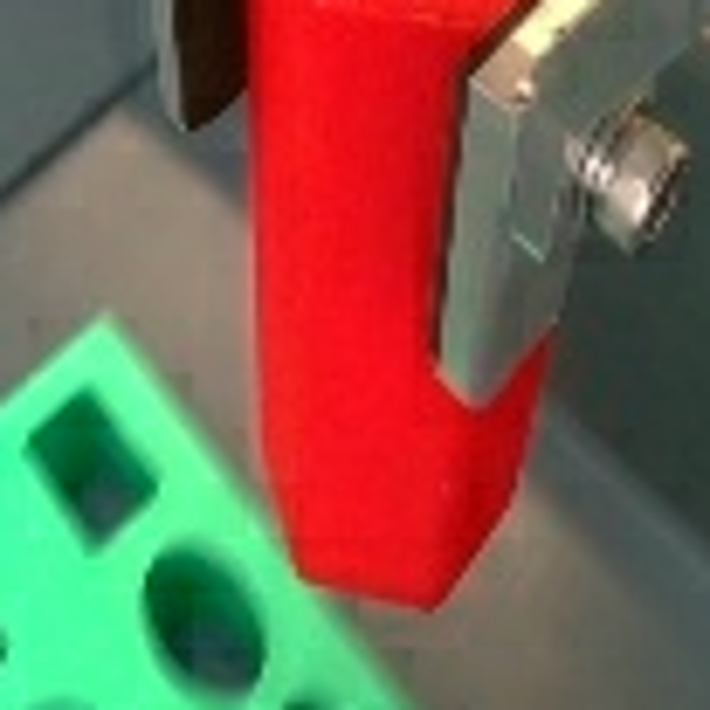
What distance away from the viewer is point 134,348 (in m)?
0.511

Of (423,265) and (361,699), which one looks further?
(361,699)

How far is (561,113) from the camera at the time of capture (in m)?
0.118

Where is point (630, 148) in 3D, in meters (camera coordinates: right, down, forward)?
(0.030, -0.017, 0.121)

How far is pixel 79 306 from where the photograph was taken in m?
0.521

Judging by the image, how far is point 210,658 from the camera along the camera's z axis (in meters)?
0.431

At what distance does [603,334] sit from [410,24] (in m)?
0.355

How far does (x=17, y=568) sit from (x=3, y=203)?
198 millimetres

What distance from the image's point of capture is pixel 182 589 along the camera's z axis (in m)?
0.424

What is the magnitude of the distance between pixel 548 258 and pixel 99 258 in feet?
1.409

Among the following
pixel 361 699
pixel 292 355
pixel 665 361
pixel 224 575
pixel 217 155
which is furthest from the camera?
pixel 217 155

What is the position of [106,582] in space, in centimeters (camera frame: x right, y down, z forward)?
(-9.4, 6.5, 40.0)

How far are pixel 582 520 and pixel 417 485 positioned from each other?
320 mm

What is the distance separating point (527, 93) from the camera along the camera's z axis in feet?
0.385

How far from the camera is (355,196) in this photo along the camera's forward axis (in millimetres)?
142

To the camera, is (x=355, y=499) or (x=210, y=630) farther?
(x=210, y=630)

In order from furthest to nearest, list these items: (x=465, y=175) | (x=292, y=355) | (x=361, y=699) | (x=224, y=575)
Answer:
(x=224, y=575)
(x=361, y=699)
(x=292, y=355)
(x=465, y=175)

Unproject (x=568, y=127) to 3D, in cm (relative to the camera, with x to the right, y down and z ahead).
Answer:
(2.3, -1.8, 11.9)

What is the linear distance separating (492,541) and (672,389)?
0.089 m

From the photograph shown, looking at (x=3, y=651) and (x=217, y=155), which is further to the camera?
(x=217, y=155)

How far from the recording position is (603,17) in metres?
0.117

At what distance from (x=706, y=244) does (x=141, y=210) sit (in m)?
0.280

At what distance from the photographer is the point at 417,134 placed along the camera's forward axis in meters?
0.134
